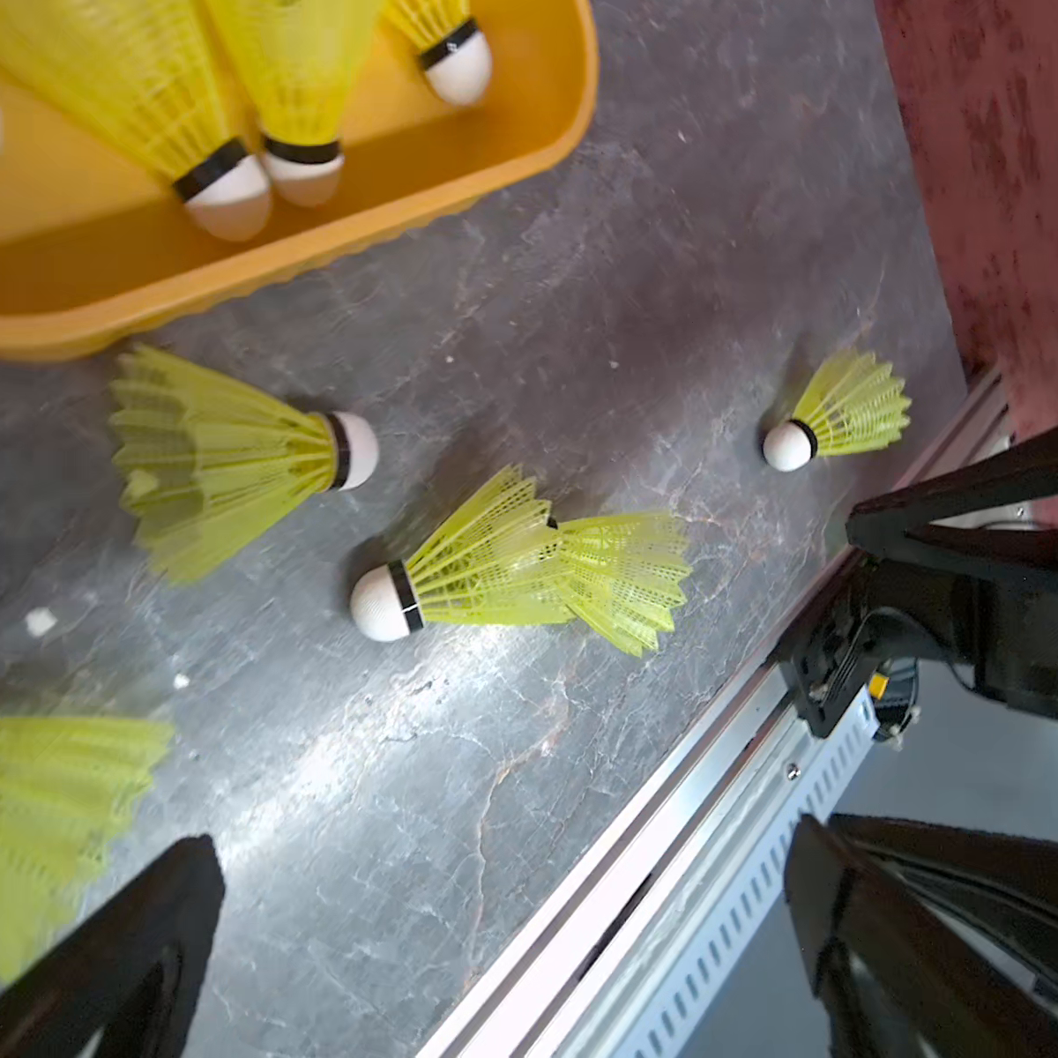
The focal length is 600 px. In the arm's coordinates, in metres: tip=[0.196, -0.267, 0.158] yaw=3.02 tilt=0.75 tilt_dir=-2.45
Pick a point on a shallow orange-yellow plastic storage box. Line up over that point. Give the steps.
Shallow orange-yellow plastic storage box: pixel (28, 258)
Spot straight below the gripper: (290, 688)
Offset right in the picture ≈ -0.079 m
Offset up in the picture ≈ 0.129 m
Picture right, in the arm's axes = (cos(yaw), sin(yaw)) = (cos(3.02), sin(3.02)) = (-0.993, 0.121)
Picture up, in the arm's axes = (-sin(yaw), cos(yaw)) = (-0.121, -0.993)
Move = offset right · picture right + offset up · picture up = -0.079 · (-0.993, 0.121) + 0.129 · (-0.121, -0.993) = (0.063, -0.138) m
Target = tip + move = (0.196, -0.267) + (0.063, -0.138) = (0.259, -0.405) m
Distance to move = √(0.063² + (-0.138)²) = 0.152 m
Lined up already (within 0.02 m)? 0.152 ≥ 0.02, so no
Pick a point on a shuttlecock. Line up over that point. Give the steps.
Shuttlecock: pixel (851, 409)
Spot straight below the gripper: (290, 688)
Offset right in the picture ≈ 0.312 m
Offset up in the picture ≈ 0.128 m
Picture right, in the arm's axes = (cos(yaw), sin(yaw)) = (cos(3.02), sin(3.02)) = (-0.993, 0.121)
Picture up, in the arm's axes = (-sin(yaw), cos(yaw)) = (-0.121, -0.993)
Move = offset right · picture right + offset up · picture up = 0.312 · (-0.993, 0.121) + 0.128 · (-0.121, -0.993) = (-0.325, -0.089) m
Target = tip + move = (0.196, -0.267) + (-0.325, -0.089) = (-0.129, -0.356) m
Distance to move = √((-0.325)² + (-0.089)²) = 0.337 m
Lined up already (within 0.02 m)? 0.337 ≥ 0.02, so no
